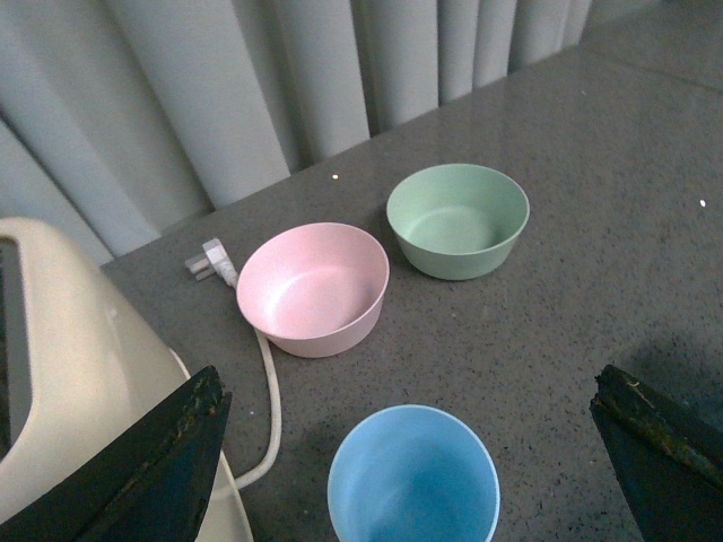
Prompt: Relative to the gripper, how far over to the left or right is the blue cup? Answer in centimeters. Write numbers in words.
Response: Right two centimetres

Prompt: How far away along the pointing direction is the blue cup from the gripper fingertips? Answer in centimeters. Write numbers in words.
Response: Ten centimetres

